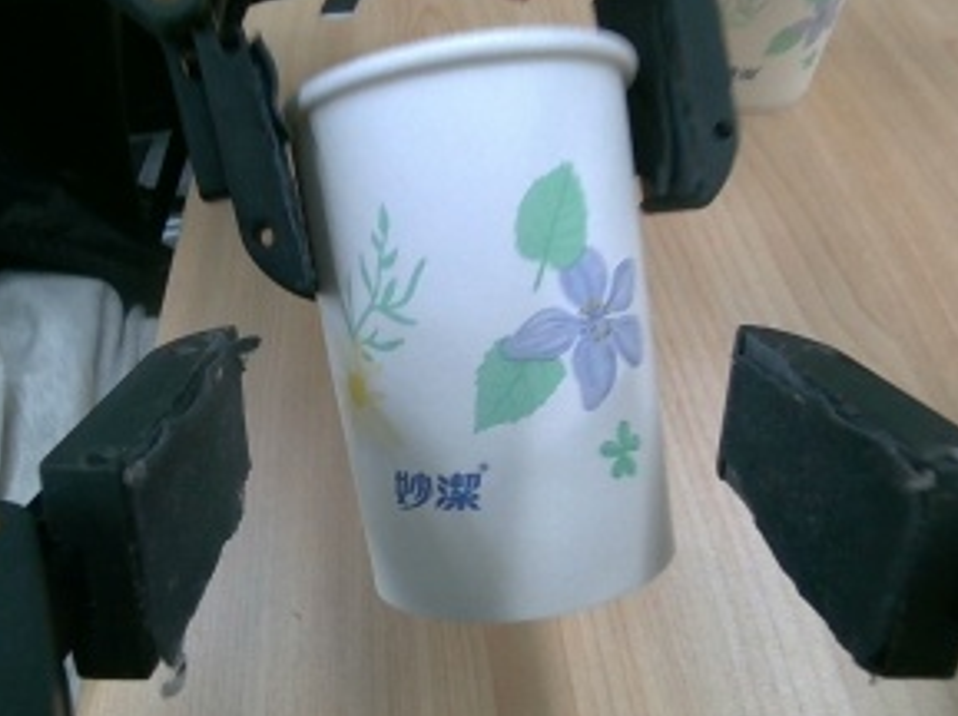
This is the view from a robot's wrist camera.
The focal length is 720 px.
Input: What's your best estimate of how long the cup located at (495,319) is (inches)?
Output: At full length, the cup located at (495,319) measures close to 3.3 inches.
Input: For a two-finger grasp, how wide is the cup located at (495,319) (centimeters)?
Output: In reality, the cup located at (495,319) is 4.9 centimeters wide.
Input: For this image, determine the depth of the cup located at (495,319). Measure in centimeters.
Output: The range from the camera to the cup located at (495,319) is 10.1 centimeters.
